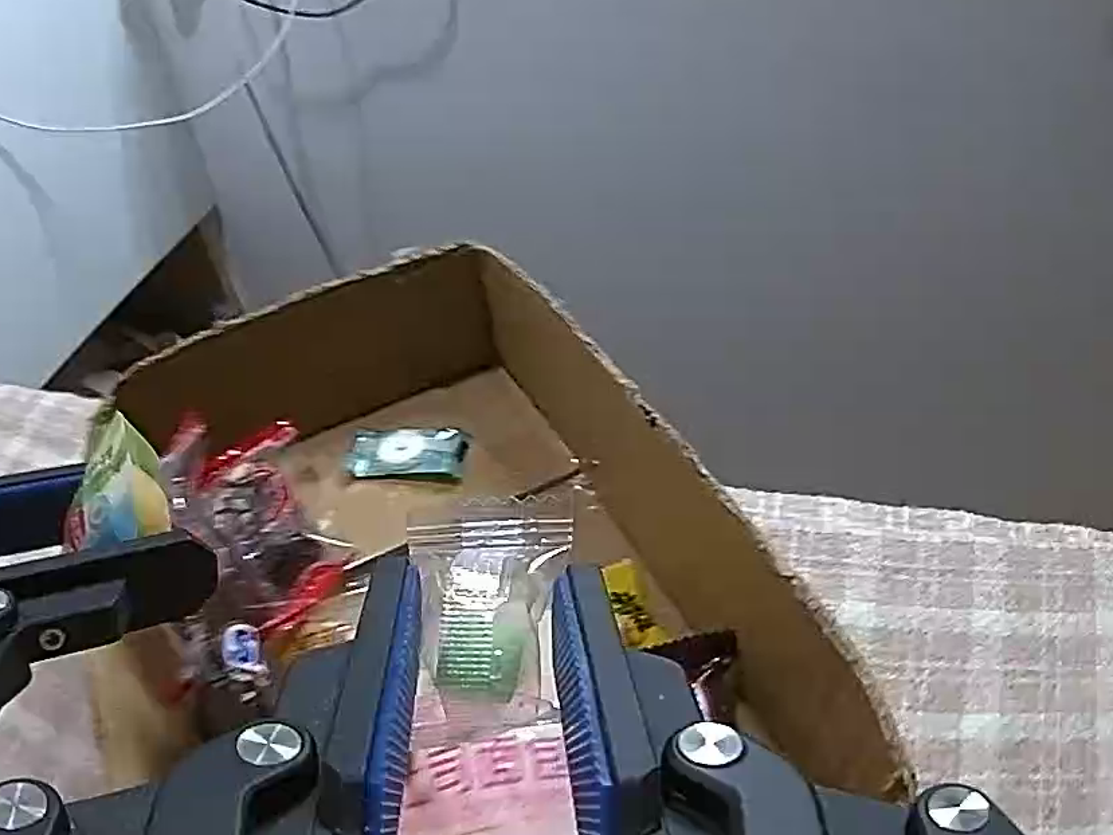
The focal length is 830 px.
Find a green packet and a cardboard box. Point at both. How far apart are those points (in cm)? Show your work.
Green packet: pixel (400, 453), depth ≈ 31.2 cm
Cardboard box: pixel (445, 337), depth ≈ 34.0 cm
Difference in the image plane ≈ 4.8 cm
Depth difference = 34.0 - 31.2 = 2.8 cm
Distance = √(difference in the image plane² + depth difference²) = √(4.8² + 2.8²) = 5.6 cm
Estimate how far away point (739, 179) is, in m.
0.601
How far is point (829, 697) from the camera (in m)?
0.177
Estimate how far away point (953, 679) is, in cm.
21.4
